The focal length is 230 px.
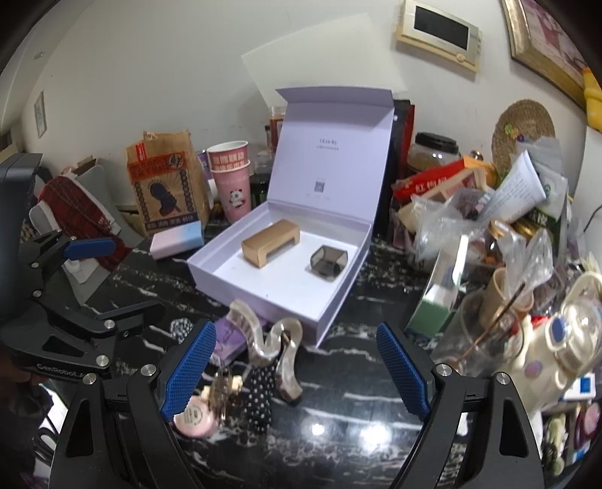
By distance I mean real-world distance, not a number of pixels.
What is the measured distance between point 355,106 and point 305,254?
0.30 meters

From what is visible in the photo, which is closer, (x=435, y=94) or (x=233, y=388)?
(x=233, y=388)

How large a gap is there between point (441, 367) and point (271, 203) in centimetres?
44.4

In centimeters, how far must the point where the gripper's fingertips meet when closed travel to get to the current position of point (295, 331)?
13.0

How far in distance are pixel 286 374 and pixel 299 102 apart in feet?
1.58

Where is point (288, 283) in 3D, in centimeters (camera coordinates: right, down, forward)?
(-1.3, 4.1, 36.4)

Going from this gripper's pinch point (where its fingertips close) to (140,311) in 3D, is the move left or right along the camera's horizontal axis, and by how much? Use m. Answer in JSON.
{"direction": "left", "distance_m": 0.101}

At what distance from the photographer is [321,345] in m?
0.28

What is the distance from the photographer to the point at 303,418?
20.5 centimetres

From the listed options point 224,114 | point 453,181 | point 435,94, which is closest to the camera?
point 453,181

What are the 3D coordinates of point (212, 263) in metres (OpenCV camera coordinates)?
(-0.145, 0.011, 0.379)

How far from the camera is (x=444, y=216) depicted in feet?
0.91

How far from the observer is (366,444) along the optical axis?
175mm

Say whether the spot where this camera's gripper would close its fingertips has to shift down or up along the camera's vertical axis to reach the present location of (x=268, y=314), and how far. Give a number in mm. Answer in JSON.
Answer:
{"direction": "down", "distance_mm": 35}

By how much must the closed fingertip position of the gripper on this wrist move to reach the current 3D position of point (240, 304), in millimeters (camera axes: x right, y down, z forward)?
(-65, 18, 127)

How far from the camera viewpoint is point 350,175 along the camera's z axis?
0.39 m

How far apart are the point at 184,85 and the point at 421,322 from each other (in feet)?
2.96

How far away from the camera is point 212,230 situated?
50.7 centimetres

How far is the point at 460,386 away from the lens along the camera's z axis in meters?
0.06

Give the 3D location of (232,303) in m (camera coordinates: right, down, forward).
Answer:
(-0.073, 0.053, 0.253)

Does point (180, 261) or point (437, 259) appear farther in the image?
point (180, 261)

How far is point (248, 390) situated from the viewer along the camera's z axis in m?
0.23

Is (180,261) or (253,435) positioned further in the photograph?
(180,261)

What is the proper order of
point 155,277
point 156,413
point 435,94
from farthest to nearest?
point 435,94, point 155,277, point 156,413

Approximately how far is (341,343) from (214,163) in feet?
1.32

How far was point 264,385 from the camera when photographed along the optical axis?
8.68 inches

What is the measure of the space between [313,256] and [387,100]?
30.5 centimetres
